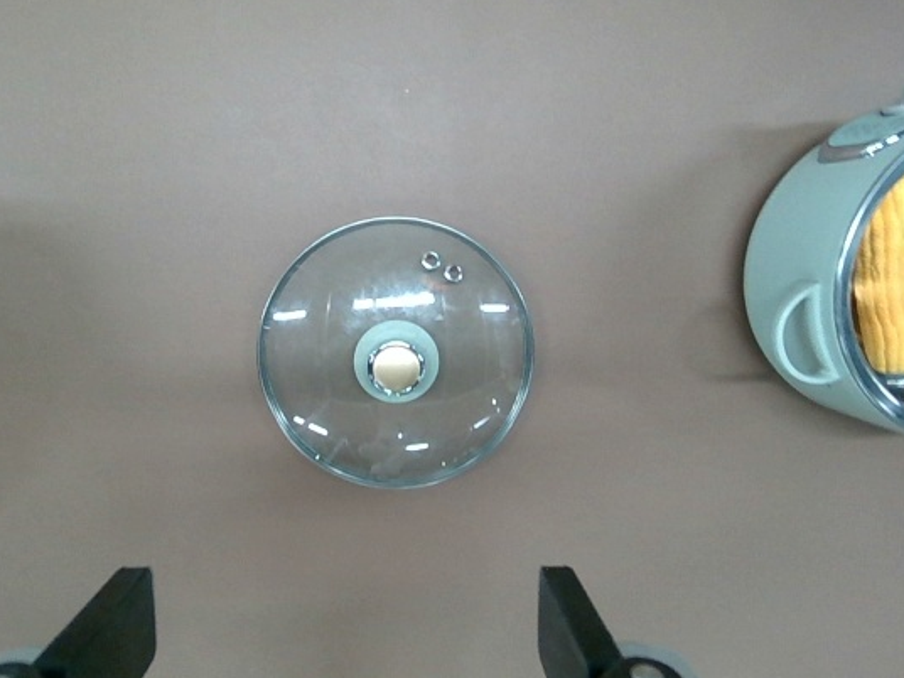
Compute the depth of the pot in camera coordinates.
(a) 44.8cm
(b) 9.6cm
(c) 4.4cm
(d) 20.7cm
a
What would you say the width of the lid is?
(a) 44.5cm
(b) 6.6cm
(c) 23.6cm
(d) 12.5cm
c
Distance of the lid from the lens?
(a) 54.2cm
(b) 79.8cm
a
